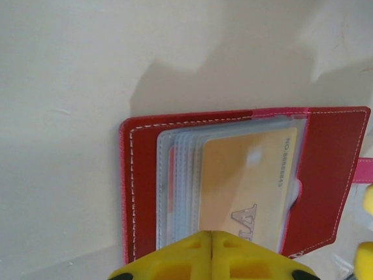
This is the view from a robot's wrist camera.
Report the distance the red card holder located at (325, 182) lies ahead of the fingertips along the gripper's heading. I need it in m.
0.070 m
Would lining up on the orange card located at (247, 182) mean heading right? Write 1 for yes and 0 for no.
1
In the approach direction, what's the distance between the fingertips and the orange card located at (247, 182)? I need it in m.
0.024 m
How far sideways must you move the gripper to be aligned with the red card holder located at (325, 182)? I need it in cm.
7.3 cm right
